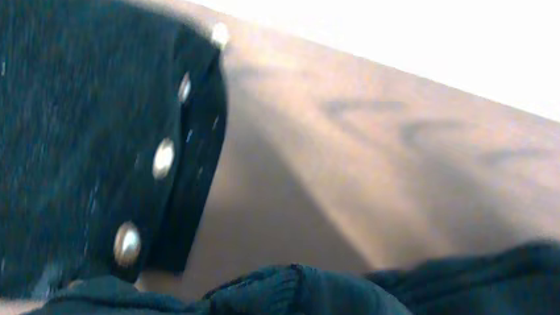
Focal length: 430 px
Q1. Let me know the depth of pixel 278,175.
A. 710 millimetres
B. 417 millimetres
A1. B

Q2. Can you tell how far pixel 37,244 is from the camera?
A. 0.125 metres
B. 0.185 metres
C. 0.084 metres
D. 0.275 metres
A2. D

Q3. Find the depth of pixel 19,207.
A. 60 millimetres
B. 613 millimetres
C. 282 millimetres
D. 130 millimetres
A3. C

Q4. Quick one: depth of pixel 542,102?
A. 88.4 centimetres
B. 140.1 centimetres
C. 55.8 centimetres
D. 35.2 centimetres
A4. C

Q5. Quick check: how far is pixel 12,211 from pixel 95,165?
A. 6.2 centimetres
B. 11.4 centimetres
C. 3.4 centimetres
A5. A

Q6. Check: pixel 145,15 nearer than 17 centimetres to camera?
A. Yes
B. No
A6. B

